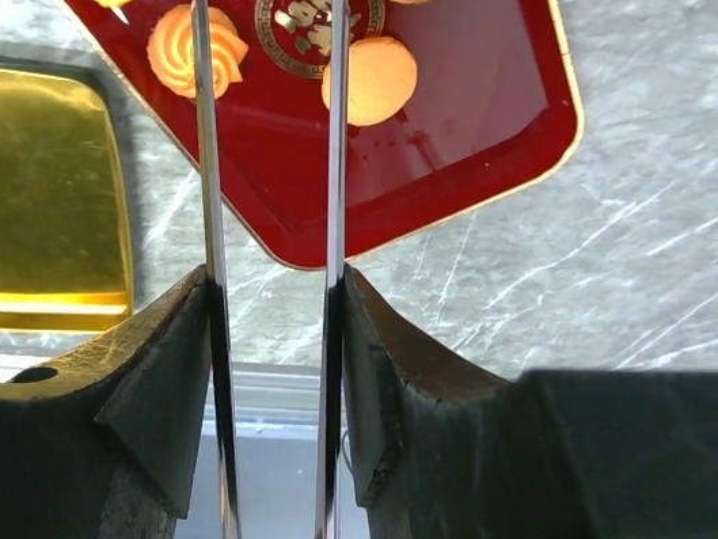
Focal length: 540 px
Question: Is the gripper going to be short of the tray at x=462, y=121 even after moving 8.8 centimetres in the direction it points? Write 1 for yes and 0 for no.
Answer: 1

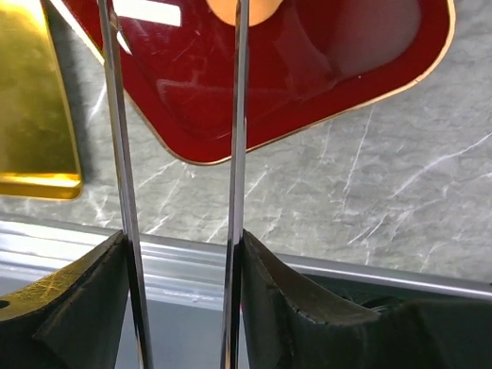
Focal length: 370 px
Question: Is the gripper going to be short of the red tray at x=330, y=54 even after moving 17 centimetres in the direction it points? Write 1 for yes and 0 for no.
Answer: 0

